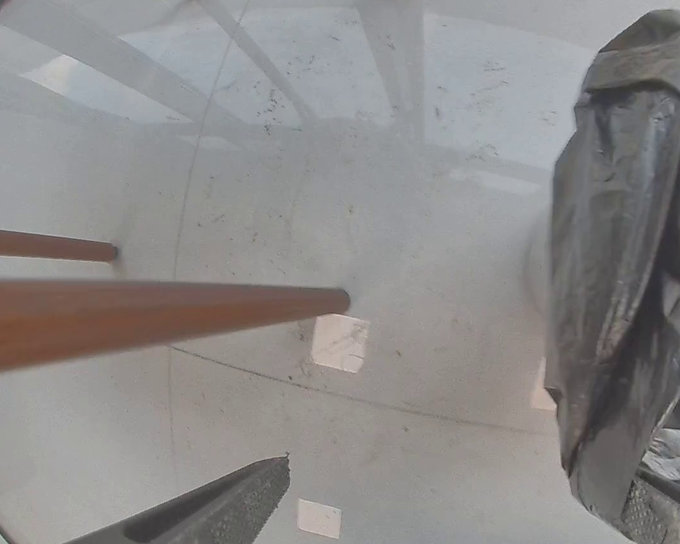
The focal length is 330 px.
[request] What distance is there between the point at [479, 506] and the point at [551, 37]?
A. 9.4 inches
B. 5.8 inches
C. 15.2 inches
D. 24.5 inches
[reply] D
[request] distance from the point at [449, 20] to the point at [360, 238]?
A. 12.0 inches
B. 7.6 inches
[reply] A
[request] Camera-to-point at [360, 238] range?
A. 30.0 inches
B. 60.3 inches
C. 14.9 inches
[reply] C
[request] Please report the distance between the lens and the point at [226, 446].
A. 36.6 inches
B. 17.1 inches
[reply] B
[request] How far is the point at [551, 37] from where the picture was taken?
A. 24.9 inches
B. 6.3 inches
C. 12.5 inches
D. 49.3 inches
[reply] C
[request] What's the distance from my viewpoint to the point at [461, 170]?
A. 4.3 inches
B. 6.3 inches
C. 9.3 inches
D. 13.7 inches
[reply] D
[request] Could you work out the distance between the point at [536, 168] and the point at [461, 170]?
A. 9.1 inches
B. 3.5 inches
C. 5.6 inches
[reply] B
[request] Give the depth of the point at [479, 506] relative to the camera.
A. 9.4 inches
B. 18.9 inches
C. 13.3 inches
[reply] C
